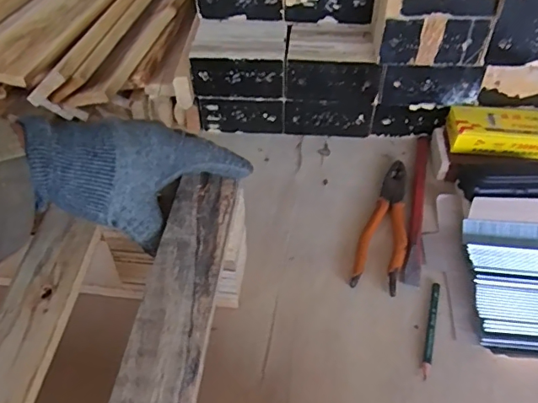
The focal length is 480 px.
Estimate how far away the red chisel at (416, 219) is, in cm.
57.3
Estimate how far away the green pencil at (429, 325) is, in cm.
46.7
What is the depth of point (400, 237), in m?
0.548
